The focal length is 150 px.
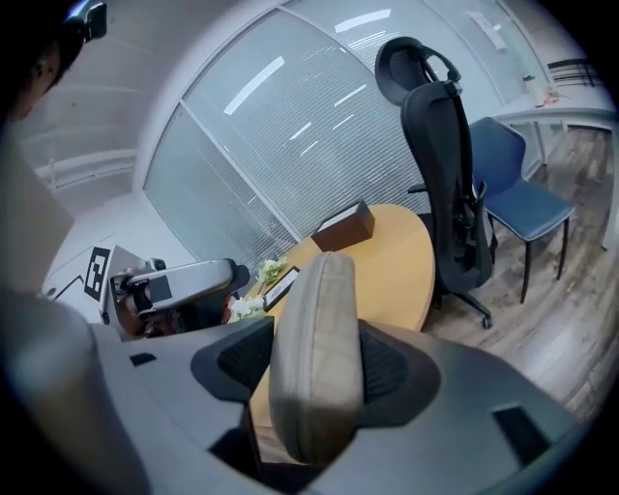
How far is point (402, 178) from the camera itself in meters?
0.803

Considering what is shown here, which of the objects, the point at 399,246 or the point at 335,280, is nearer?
the point at 335,280

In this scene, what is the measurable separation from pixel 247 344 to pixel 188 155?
5.050ft

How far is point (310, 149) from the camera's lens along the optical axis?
810 millimetres

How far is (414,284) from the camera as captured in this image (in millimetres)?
215

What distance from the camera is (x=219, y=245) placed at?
1245 mm

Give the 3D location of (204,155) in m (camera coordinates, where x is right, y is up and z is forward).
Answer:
(-0.845, 0.727, 0.882)

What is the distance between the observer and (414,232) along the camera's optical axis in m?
0.313

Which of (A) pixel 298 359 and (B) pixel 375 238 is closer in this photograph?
(A) pixel 298 359

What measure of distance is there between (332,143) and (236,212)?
86.2 centimetres

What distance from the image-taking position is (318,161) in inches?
33.07

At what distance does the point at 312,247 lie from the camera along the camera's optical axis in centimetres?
74.5

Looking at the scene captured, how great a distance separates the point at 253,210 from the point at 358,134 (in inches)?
34.80

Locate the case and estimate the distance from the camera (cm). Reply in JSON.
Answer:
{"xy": [314, 330], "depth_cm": 7.0}

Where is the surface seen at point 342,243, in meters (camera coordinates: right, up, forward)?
(0.105, 0.015, 0.491)

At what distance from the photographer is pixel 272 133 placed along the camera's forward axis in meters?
0.786

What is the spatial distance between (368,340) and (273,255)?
1.206 m

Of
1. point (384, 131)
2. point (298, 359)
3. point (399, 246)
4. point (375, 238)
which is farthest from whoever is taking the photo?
point (384, 131)
